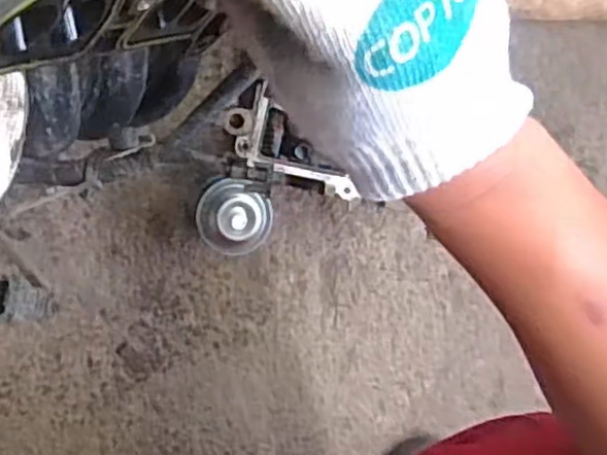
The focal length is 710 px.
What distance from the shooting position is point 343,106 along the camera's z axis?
9.79 inches

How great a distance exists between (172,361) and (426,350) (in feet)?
0.804

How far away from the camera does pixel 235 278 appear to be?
2.264ft

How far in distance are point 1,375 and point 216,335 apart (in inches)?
7.92

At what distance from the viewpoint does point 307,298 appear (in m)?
0.707

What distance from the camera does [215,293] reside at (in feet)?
2.260

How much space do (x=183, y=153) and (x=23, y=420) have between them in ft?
1.282

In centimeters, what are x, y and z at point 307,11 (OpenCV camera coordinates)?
(0.1, -7.0, 22.2)

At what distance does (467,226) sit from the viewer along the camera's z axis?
0.295 metres

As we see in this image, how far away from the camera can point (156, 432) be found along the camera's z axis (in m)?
0.692

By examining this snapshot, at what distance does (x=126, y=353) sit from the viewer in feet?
2.221

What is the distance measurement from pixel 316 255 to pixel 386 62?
18.96 inches

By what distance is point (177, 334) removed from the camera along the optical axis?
0.686 meters

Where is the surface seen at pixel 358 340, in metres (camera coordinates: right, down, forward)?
(0.048, 0.103, 0.721)

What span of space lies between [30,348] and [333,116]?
50.6 cm

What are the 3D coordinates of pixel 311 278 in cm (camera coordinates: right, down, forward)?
(0.4, 4.5, 70.5)

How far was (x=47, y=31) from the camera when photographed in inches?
9.07

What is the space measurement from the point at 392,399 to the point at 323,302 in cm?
11.5
